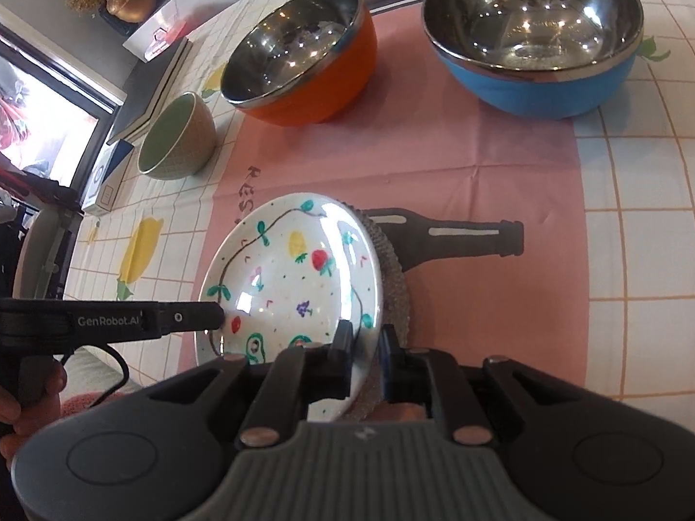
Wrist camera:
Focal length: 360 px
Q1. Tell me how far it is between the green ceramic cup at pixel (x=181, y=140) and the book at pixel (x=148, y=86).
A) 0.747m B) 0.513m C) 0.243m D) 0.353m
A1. D)

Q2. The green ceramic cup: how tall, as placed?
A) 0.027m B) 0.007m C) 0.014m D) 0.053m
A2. D)

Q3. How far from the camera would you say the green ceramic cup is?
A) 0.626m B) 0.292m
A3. B)

